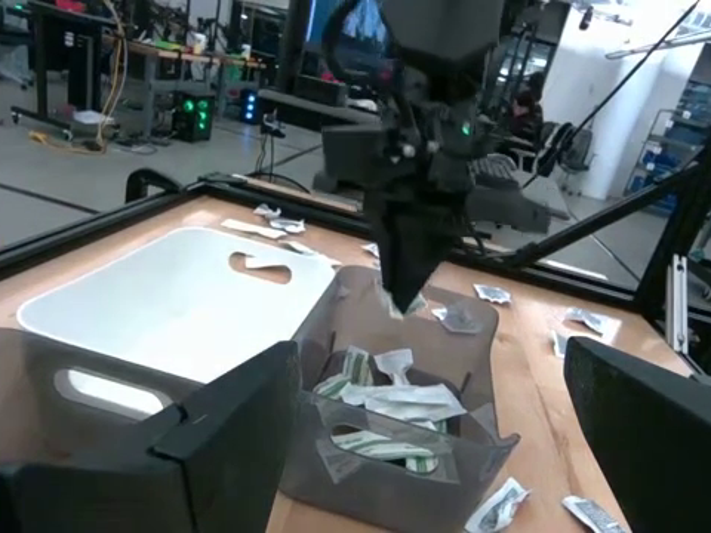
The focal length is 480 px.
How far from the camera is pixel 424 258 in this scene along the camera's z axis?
12.77 inches

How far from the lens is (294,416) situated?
0.333 feet

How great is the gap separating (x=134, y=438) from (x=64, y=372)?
230mm

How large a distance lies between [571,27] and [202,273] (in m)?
4.397

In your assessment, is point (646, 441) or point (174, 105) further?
point (174, 105)

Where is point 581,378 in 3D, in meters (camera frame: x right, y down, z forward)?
(0.046, 0.023, 0.095)

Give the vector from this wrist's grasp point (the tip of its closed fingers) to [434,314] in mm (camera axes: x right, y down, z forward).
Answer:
(53, 22, 310)

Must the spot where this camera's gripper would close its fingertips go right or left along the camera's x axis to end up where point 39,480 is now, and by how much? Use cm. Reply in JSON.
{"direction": "left", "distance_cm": 4.2}

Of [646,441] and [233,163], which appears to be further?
[233,163]

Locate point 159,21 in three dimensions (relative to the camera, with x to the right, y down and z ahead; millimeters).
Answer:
(-1554, -1952, 3908)

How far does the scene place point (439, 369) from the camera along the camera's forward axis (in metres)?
0.427

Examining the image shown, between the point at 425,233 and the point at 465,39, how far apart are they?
0.118 meters

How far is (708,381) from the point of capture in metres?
0.541

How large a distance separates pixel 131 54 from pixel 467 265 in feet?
13.387

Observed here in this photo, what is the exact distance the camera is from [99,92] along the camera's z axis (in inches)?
151.28

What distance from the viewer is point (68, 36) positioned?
12.122 ft

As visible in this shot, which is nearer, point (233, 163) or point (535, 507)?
point (535, 507)

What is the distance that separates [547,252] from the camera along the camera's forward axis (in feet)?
2.384

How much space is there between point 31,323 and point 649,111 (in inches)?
181.57

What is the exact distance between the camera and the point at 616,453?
0.271 feet

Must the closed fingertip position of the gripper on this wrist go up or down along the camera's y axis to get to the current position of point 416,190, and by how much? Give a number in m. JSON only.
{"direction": "up", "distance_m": 0.068}

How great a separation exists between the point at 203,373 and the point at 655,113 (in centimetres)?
454.7

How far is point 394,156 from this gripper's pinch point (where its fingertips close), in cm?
19.7

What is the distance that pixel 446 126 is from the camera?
288 millimetres

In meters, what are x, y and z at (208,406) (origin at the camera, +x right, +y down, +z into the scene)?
(-0.022, 0.021, 0.074)

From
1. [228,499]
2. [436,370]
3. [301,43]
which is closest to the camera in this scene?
[228,499]

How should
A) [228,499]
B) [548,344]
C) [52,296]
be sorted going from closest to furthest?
[228,499]
[52,296]
[548,344]
